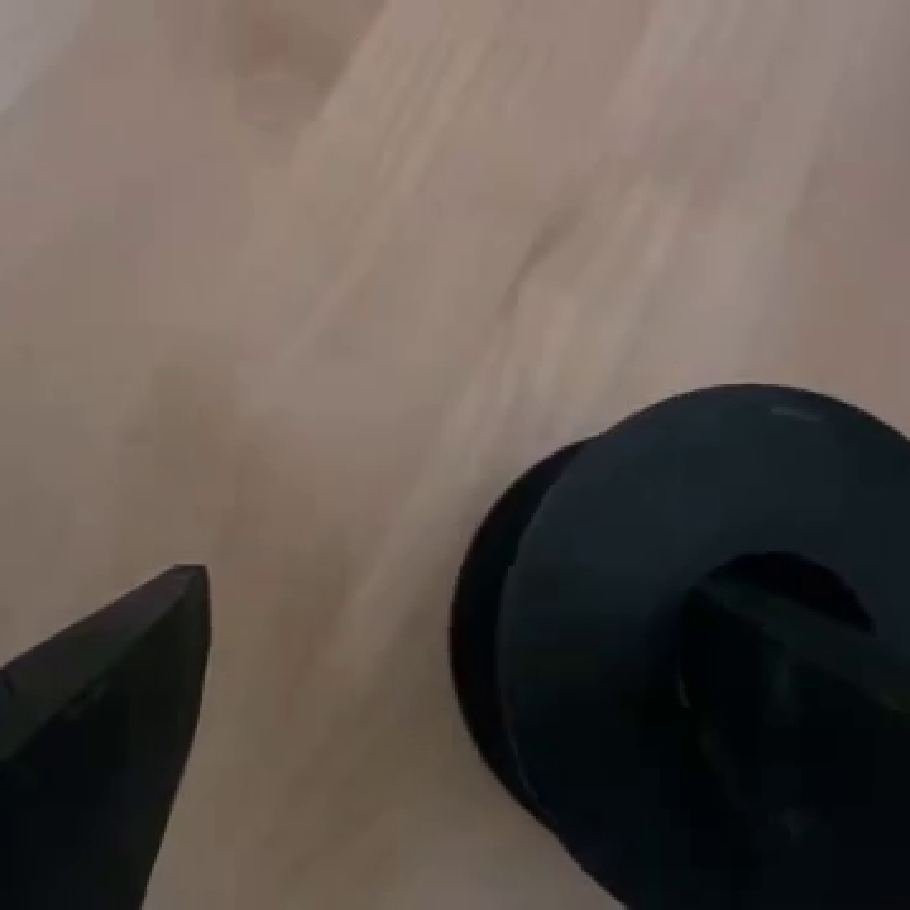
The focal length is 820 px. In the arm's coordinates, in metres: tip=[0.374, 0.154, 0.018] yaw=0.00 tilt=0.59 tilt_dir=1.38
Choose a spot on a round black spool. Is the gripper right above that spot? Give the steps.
Round black spool: pixel (746, 479)
Going straight down, the gripper lands at: (417, 612)
Error right in the image: about 0.035 m
Error up in the image: about 0.014 m
Image right, in the arm's axes = (cos(yaw), sin(yaw)) = (cos(0.00), sin(0.00)) = (1.000, 0.000)
Image up, in the arm's axes = (-sin(yaw), cos(yaw)) = (0.000, 1.000)
Move = error right * image right + error up * image up = 0.035 * (1.000, 0.000) + 0.014 * (0.000, 1.000) = (0.035, 0.014) m
New position = tip + move = (0.374, 0.154) + (0.035, 0.014) = (0.409, 0.168) m
Distance to move = sqrt(0.035^2 + 0.014^2) = 0.038 m
Lined up (within 0.02 m)? 0.038 >= 0.02, so no
